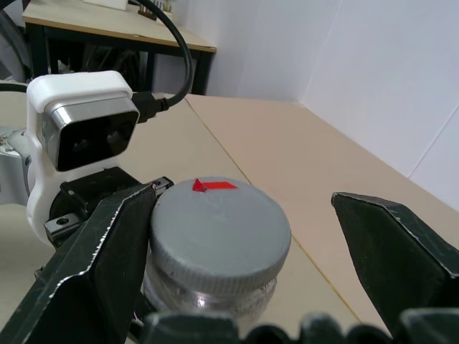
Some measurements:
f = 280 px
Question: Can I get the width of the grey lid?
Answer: About 4 centimeters.

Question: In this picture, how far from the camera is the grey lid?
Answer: About 9 centimeters.

